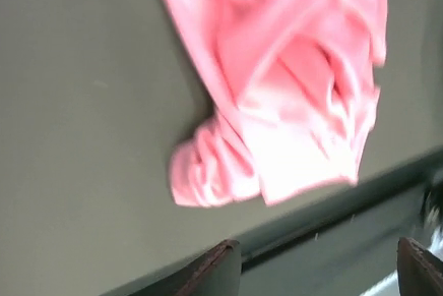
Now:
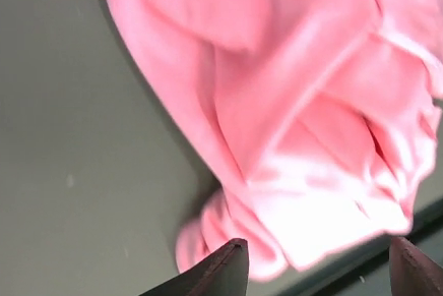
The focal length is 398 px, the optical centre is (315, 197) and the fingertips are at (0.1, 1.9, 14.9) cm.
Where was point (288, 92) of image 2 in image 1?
[273, 32]
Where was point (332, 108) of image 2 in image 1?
[304, 46]
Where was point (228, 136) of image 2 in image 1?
[225, 65]
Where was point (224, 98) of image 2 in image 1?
[225, 35]
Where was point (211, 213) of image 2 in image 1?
[205, 132]
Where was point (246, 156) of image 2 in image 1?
[239, 81]
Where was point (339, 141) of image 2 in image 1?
[308, 71]
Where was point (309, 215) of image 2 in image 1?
[281, 145]
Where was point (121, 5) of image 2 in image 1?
out of view
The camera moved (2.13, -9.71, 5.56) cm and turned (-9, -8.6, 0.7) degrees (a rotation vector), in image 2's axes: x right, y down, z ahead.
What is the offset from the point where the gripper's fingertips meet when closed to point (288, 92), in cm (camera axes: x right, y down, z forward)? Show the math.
Same point in image 1: (273, 32)
Lens distortion: small
Corrected for the turn = (273, 32) rotated by (9, 8.6, -0.7) degrees = (329, -46)
Parallax in y = -46 - 92 = -138 px
Pixels from centre = -46 - 197 = -243 px
Depth = (focal length * move down - pixels from centre * move ahead) / parallax = (398 * (-9.71) - (-243) * 5.56) / (-138) = (-3864.58 - (-1351.08)) / (-138) = -2513.5 / (-138) = 18.2 cm
Right of the camera = (x - centre x) * depth / focal length = (288 - 315) * 18.2 / 398 = -1.2 cm
Down from the camera = (y - centre y) * depth / focal length = (92 - 197) * 18.2 / 398 = -4.8 cm
Offset = (right, down, depth) - fingertips = (-1.2, -4.8, 18.2) - (0.1, 1.9, 14.9) = (-1.3, -6.7, 3.3) cm
Would closing now pinch that exact spot? no
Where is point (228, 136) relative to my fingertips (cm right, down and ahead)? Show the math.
Same point in image 1: (225, 65)
Lens distortion: small
Corrected for the turn = (225, 65) rotated by (9, 8.6, -0.7) degrees = (280, -4)
Parallax in y = -4 - 136 = -140 px
Pixels from centre = -4 - 197 = -201 px
Depth = (focal length * move down - pixels from centre * move ahead) / parallax = (398 * (-9.71) - (-201) * 5.56) / (-140) = (-3864.58 - (-1117.56)) / (-140) = -2747.02 / (-140) = 19.6 cm
Right of the camera = (x - centre x) * depth / focal length = (228 - 315) * 19.6 / 398 = -4.3 cm
Down from the camera = (y - centre y) * depth / focal length = (136 - 197) * 19.6 / 398 = -3.0 cm
Offset = (right, down, depth) - fingertips = (-4.3, -3.0, 19.6) - (0.1, 1.9, 14.9) = (-4.4, -4.9, 4.7) cm
Would closing now pinch that exact spot? no
